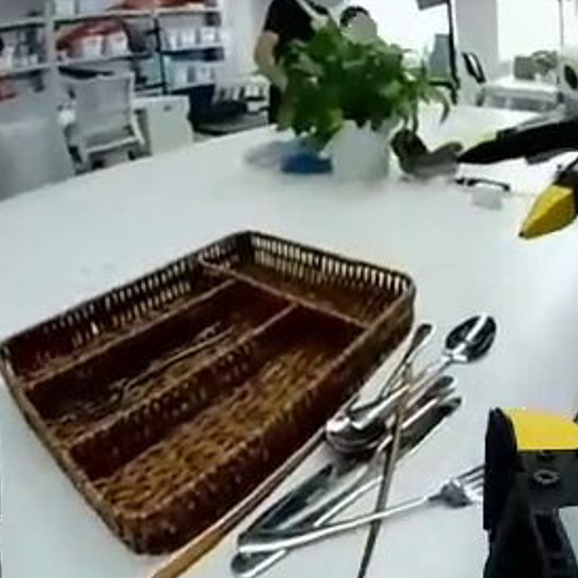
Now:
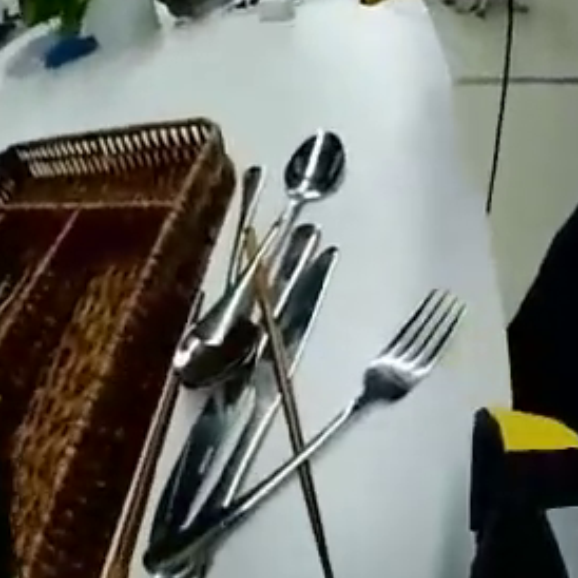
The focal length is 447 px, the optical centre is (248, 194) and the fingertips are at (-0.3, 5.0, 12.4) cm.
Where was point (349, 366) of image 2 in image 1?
[437, 474]
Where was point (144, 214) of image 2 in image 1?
[344, 325]
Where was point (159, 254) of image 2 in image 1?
[348, 356]
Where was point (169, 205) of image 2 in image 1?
[365, 327]
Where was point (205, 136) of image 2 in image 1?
[403, 288]
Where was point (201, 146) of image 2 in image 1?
[398, 295]
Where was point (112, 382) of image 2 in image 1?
[276, 425]
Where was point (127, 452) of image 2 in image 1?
[264, 469]
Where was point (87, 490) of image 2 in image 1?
[223, 481]
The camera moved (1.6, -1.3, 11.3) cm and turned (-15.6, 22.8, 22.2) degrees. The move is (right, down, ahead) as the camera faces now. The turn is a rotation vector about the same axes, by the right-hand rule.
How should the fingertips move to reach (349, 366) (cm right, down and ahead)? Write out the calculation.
Match in image 1: (437, 474)
Lens distortion: too large to triangulate
Depth ≈ 21.5 cm
Right of the camera ≈ 5.2 cm
Down from the camera ≈ 8.9 cm
Offset = (right, down, depth) − fingertips = (5.2, 8.9, 21.5) − (-0.3, 5.0, 12.4) = (5.5, 3.9, 9.1) cm
Between the fingers? no
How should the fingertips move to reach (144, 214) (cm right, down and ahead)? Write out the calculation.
Match in image 1: (344, 325)
Lens distortion: too large to triangulate
Depth ≈ 28.7 cm
Right of the camera = (x − centre x) × depth / focal length = (144 − 248) × 28.7 / 447 = -6.7 cm
Down from the camera = (y − centre y) × depth / focal length = (214 − 194) × 28.7 / 447 = 1.3 cm
Offset = (right, down, depth) − fingertips = (-6.7, 1.3, 28.7) − (-0.3, 5.0, 12.4) = (-6.4, -3.7, 16.3) cm
Between the fingers? no
